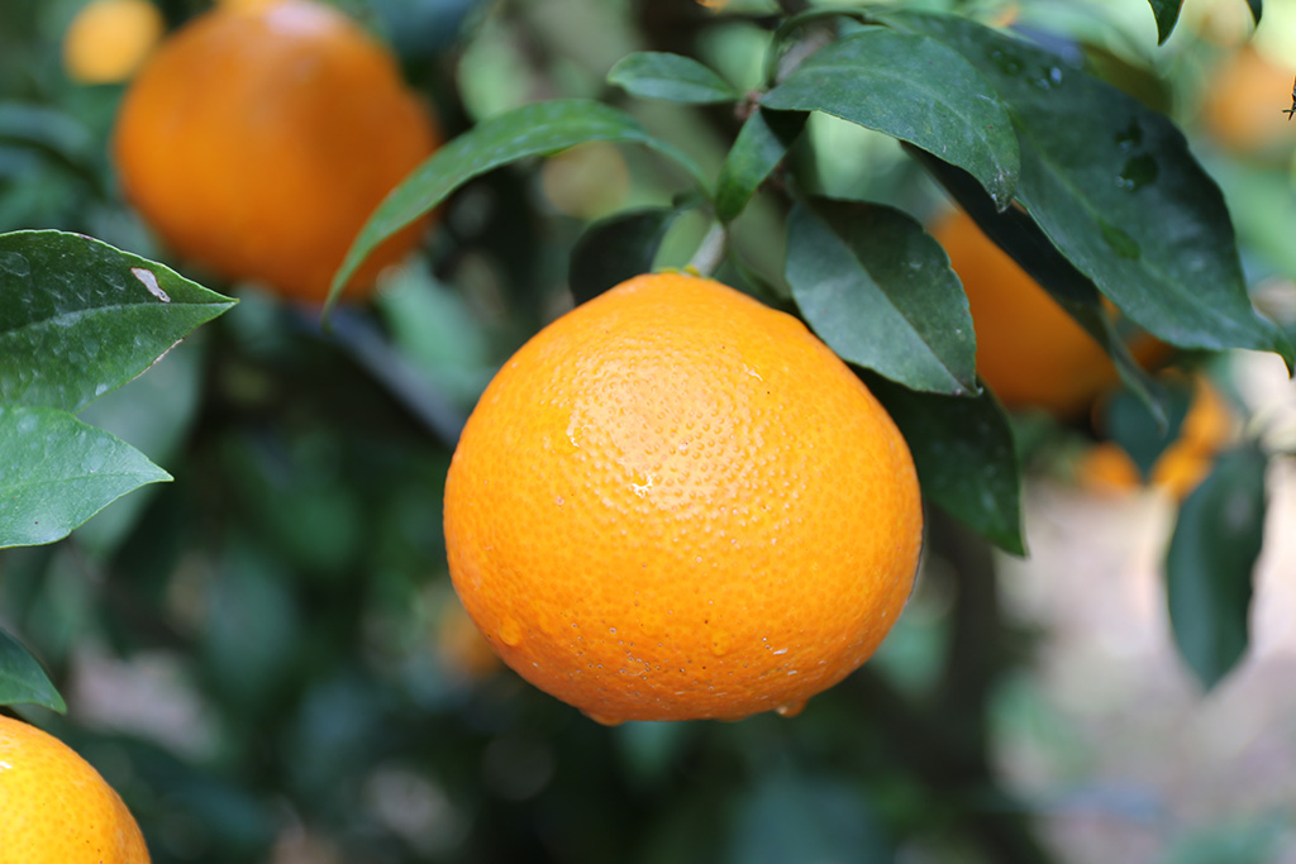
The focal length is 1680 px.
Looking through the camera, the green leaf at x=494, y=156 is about 29.2cm away.
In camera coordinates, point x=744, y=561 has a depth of 26.0cm.
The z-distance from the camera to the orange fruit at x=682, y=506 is 25.8cm.
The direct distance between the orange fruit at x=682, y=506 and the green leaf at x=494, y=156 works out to 7.6cm.
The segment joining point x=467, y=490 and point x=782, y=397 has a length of 5.4cm.
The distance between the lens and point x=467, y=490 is 27.5cm.
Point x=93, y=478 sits 25.9cm from the camera.
